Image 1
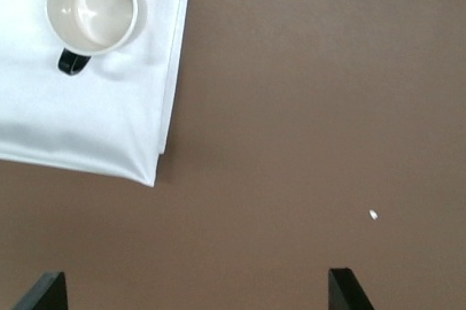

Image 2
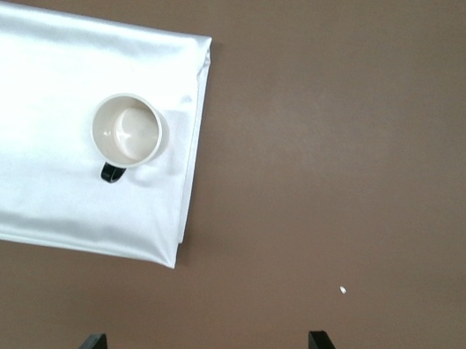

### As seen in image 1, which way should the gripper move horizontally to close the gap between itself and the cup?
Left

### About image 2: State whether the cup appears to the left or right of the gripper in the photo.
Left

